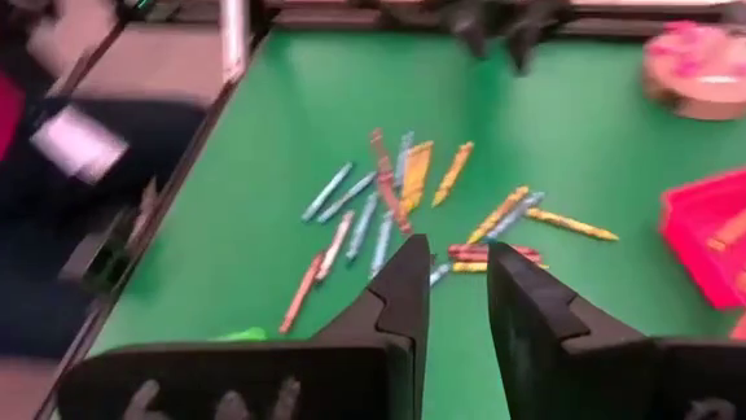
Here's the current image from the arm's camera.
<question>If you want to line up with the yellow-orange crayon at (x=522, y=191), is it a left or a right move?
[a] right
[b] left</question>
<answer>a</answer>
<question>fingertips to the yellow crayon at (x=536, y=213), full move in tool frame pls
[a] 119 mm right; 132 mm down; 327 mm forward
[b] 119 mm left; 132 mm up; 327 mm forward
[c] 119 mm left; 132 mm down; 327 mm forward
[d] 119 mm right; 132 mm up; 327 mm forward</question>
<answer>a</answer>
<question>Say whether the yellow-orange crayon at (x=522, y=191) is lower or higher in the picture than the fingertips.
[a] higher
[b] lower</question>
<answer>a</answer>
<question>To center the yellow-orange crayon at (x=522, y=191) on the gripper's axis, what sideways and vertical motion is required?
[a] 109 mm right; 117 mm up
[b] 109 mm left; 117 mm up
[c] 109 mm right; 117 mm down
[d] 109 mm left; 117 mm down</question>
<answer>c</answer>
